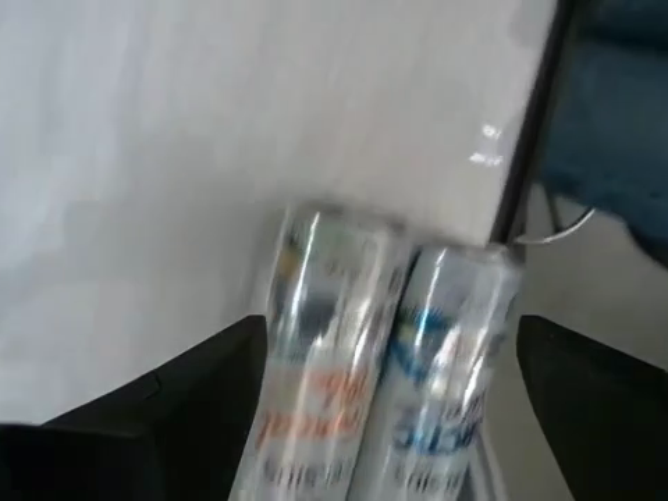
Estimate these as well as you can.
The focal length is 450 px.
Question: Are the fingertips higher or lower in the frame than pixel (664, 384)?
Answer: In the frame, the fingertips appear higher than pixel (664, 384).

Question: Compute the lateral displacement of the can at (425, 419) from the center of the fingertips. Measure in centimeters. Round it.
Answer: For the can at (425, 419): 2 cm to the right.

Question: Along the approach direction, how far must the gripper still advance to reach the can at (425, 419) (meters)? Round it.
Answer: 0.06 m from the fingertips.

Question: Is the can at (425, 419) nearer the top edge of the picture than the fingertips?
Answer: No.

